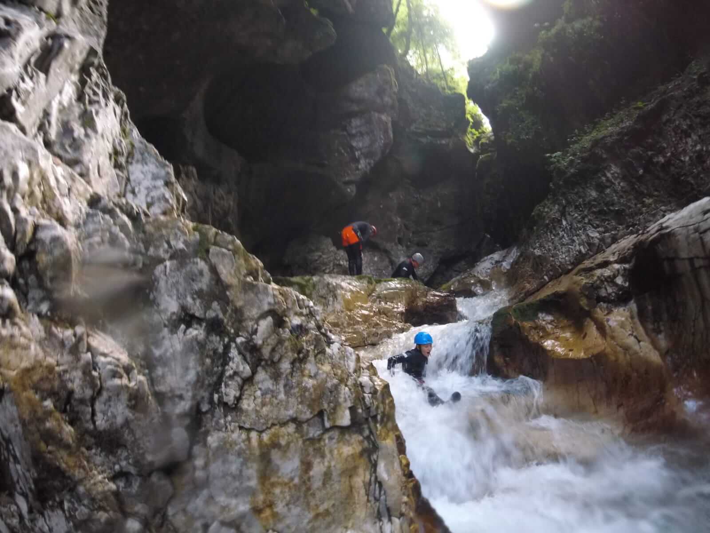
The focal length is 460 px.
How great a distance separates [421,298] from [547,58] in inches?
350

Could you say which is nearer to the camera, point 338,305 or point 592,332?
point 592,332

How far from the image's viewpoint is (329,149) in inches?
614

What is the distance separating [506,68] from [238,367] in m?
15.6

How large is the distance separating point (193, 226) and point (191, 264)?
0.35 m

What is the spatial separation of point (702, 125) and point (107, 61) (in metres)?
12.6

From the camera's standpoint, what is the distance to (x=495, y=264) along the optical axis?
14.2 metres

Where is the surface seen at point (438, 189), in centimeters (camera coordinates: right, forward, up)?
(360, 1967, 331)

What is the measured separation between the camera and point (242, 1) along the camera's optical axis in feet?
32.9

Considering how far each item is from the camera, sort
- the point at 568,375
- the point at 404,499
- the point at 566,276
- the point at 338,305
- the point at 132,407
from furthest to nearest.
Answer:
the point at 338,305 > the point at 566,276 > the point at 568,375 > the point at 404,499 > the point at 132,407

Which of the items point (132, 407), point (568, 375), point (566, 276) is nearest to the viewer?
point (132, 407)

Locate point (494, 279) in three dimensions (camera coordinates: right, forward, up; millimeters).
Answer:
(4123, 13445, -374)

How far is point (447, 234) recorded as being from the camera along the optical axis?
19.1 metres

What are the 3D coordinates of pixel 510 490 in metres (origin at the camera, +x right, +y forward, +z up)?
(1.74, 5.09, -2.50)

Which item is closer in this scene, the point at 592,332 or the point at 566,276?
the point at 592,332

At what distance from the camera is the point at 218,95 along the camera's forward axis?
41.5 feet

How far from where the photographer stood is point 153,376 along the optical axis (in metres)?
2.90

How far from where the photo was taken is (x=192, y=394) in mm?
2986

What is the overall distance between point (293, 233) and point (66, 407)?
14195 mm

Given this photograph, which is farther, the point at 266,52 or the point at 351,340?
the point at 266,52

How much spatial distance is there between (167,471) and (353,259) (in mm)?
10009

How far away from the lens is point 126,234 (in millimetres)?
3043

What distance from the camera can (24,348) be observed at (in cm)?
233
